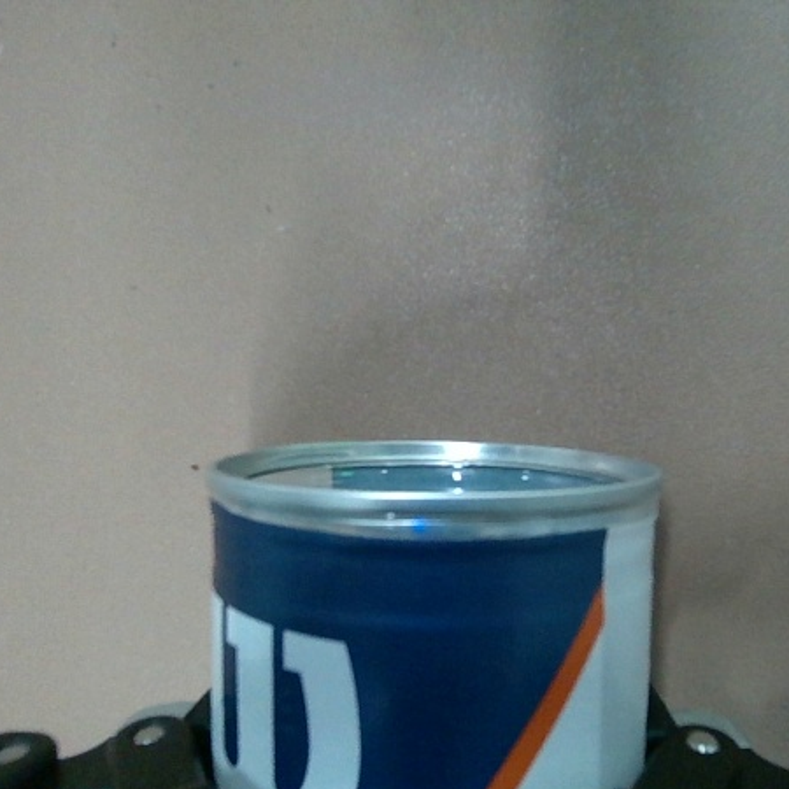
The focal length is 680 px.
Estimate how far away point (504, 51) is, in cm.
14.9
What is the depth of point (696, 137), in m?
0.14
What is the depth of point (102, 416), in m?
0.17
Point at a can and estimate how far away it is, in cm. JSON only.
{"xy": [432, 605], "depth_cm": 8.9}
